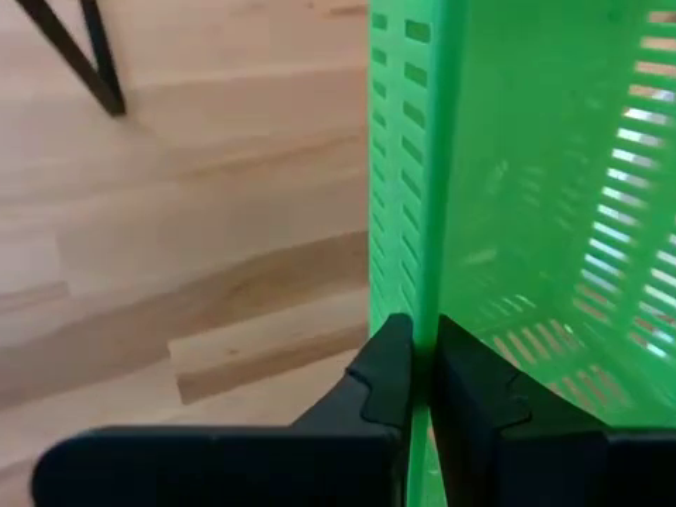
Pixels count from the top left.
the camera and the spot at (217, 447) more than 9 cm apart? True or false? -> False.
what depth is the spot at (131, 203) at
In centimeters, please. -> Roughly 32.8 cm from the viewpoint.
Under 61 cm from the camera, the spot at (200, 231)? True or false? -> True.
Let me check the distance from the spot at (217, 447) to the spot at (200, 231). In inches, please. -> 12.5 in or so.
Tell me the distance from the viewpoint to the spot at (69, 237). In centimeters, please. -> 31.5 cm.
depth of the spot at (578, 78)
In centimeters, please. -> 18.4 cm or so.
